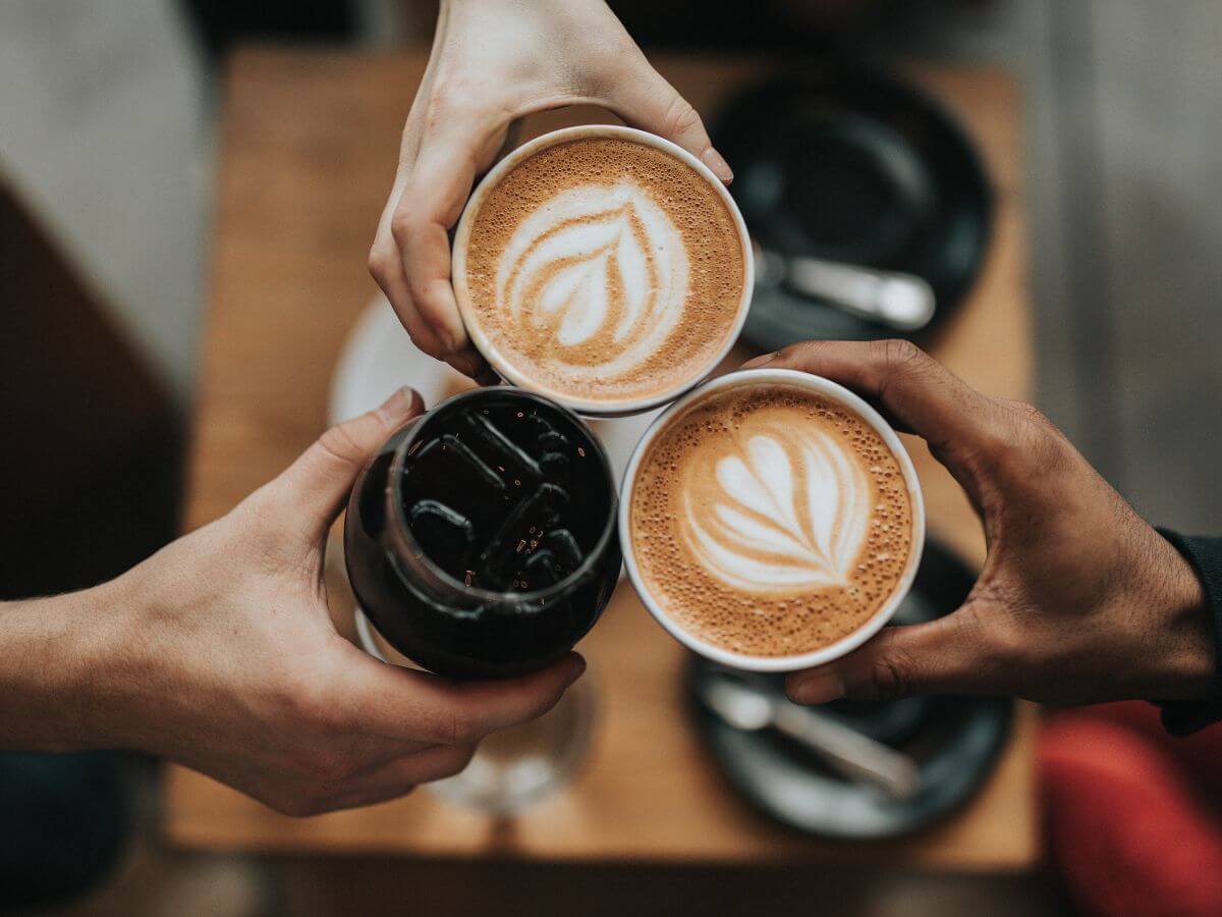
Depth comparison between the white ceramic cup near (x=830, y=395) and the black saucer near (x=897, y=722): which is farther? The black saucer is farther.
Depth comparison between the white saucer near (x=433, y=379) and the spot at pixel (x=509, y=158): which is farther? The white saucer near (x=433, y=379) is farther.
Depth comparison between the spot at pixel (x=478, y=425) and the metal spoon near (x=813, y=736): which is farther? The metal spoon near (x=813, y=736) is farther.
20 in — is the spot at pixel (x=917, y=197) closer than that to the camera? no
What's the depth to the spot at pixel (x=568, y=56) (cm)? Roughly 56.5 cm.
